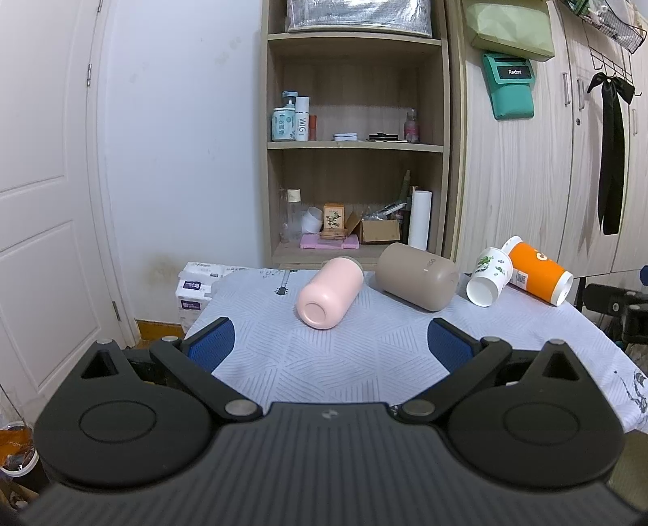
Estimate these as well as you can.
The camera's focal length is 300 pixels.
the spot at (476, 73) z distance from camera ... 587 mm
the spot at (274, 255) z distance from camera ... 856 mm
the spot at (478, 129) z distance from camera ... 636 mm
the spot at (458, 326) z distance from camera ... 361 mm
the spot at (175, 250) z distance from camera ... 1205 mm
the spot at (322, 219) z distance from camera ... 1006 mm
